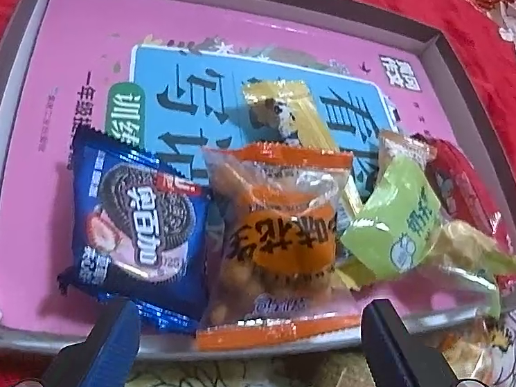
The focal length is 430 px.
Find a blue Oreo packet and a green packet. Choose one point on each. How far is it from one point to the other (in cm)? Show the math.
Blue Oreo packet: pixel (138, 240), depth ~ 15.2 cm
Green packet: pixel (388, 240), depth ~ 18.9 cm
Offset in the image plane ~ 10.4 cm
Depth offset = 18.9 - 15.2 = 3.7 cm
Total distance = sqrt(offset in the image plane**2 + depth offset**2) = sqrt(10.4**2 + 3.7**2) = 11.0 cm
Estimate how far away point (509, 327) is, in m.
0.229
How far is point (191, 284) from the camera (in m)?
0.154
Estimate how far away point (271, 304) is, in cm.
16.1
